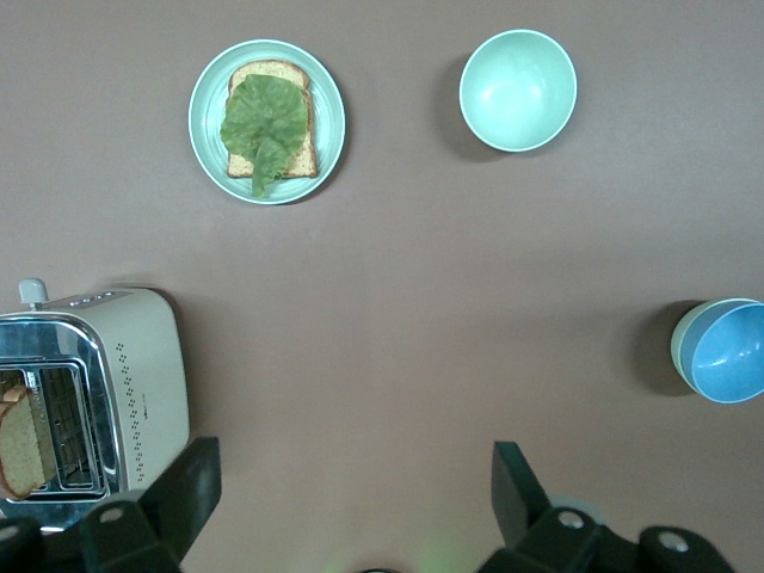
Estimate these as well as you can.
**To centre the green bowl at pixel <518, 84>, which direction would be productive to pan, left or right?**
right

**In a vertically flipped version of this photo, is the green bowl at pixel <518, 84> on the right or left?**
right

